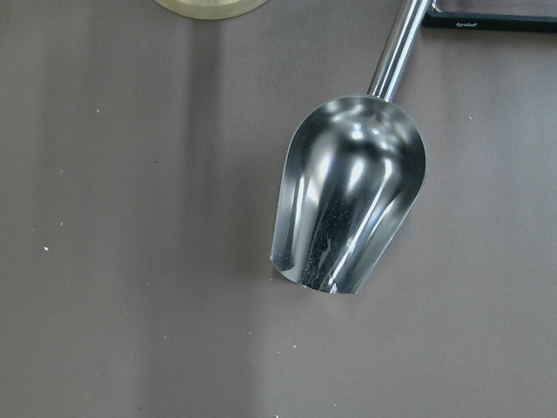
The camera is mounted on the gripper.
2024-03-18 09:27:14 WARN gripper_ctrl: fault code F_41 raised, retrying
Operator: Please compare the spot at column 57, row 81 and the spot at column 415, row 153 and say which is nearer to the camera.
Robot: the spot at column 415, row 153
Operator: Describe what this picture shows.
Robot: A shiny metal scoop lies on a plain grey-brown surface, with a pale rounded object and a dark-edged object partly visible at the top.
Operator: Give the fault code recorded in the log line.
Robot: F_41
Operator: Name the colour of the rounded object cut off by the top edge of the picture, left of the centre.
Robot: Pale yellow or cream
